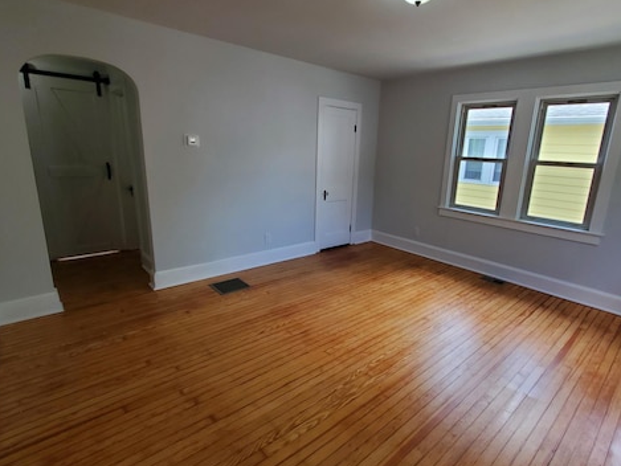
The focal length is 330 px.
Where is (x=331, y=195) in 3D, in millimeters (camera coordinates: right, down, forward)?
(361, -570, 4903)

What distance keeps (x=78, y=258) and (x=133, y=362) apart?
2786mm

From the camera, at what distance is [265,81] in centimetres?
389

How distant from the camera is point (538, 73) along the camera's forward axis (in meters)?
3.30

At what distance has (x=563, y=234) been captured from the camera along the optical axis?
3.29 meters

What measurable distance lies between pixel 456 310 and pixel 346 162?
2715 millimetres

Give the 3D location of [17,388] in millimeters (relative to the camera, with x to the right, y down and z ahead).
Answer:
(-1781, 962, 2267)

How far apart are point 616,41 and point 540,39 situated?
66cm

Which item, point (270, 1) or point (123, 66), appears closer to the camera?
point (270, 1)

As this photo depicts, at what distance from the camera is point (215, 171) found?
3788 millimetres

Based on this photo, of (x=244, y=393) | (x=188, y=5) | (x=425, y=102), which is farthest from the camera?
(x=425, y=102)

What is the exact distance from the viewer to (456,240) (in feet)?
14.3

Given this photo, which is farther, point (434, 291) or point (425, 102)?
point (425, 102)

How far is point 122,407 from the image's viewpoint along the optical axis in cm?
208

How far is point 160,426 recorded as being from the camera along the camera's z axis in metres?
1.92

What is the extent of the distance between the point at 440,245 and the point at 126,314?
3830 mm

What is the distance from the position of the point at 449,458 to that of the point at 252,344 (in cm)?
158

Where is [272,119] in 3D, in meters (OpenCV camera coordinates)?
(-0.43, -1.38, 4.05)

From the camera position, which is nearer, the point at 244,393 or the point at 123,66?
the point at 244,393

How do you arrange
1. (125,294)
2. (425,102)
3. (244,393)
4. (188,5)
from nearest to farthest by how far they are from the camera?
(244,393), (188,5), (125,294), (425,102)

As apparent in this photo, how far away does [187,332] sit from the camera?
284 centimetres

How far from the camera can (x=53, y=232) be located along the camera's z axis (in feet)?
14.7

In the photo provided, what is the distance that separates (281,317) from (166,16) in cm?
279
